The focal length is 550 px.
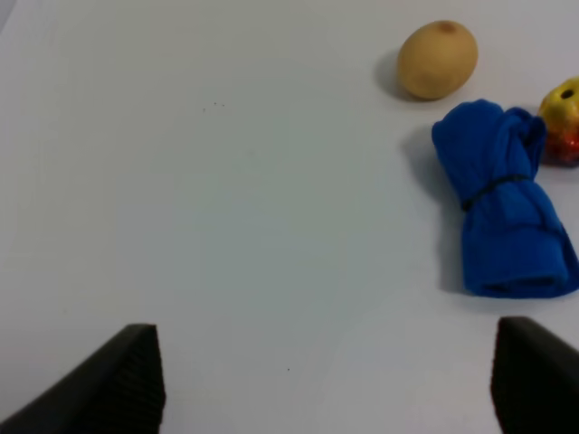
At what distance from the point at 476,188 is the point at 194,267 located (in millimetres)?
218

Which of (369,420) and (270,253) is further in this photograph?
(270,253)

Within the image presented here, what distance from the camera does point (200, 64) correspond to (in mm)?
556

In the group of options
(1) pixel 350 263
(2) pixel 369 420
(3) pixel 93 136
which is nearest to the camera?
(2) pixel 369 420

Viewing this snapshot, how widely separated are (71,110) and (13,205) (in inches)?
4.48

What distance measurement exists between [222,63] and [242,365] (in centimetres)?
31.8

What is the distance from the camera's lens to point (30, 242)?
0.437 meters

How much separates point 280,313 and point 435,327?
0.109 meters

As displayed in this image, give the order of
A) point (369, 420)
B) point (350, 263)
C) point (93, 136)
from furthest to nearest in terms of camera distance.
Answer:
1. point (93, 136)
2. point (350, 263)
3. point (369, 420)

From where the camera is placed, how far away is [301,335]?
0.384 m

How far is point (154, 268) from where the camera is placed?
420mm

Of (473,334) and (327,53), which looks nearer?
(473,334)

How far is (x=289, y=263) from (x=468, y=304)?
0.133 meters

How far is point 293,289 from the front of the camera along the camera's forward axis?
0.405 metres

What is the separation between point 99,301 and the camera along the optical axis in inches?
15.95

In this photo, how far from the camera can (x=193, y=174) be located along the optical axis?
0.473 m

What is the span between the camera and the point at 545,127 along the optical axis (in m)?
0.420

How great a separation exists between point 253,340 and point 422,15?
40.0 cm

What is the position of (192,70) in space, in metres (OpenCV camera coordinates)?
(-0.102, -0.150, 0.551)

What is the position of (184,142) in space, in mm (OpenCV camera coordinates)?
(-100, -70, 495)

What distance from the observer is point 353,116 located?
50.6 cm

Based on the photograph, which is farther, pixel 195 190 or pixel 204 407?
pixel 195 190

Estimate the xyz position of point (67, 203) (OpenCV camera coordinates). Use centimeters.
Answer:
(-18.8, -1.4, 45.8)
